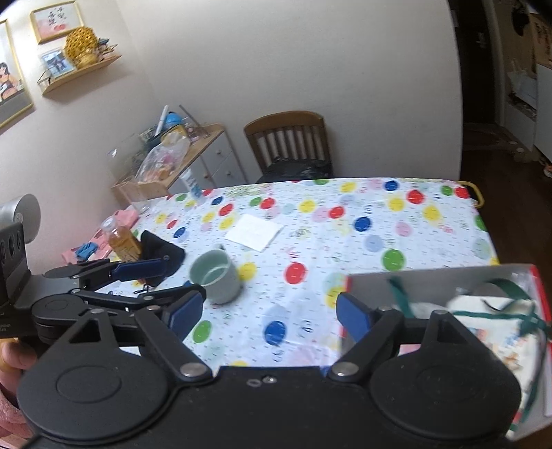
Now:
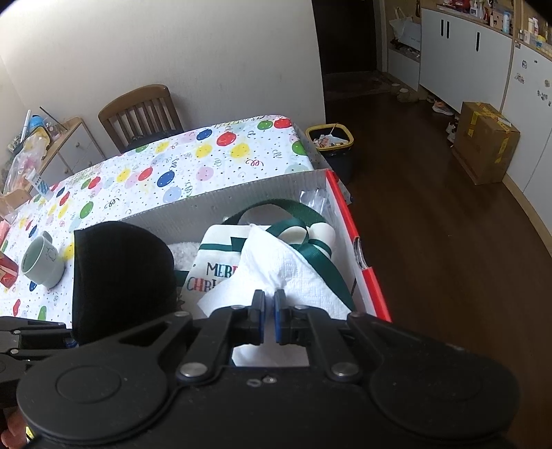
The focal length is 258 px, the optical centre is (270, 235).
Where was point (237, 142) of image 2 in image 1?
[427, 203]
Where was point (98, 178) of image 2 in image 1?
[272, 200]
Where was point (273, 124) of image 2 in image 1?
[454, 192]
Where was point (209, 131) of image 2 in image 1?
[395, 184]
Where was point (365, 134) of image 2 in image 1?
[486, 193]
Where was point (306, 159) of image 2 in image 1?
[487, 236]
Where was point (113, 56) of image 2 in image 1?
[266, 73]
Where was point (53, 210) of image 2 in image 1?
[209, 217]
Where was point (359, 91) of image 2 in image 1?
[480, 145]
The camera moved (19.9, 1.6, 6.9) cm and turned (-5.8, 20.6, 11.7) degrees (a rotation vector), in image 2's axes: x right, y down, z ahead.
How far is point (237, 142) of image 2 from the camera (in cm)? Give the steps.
Match in image 1: (427, 203)
Lens distortion: too large to triangulate
Estimated depth ≈ 50.9 cm
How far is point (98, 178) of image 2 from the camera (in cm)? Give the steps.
Match in image 1: (272, 200)
Lens distortion: too large to triangulate
Estimated depth ≈ 56.4 cm
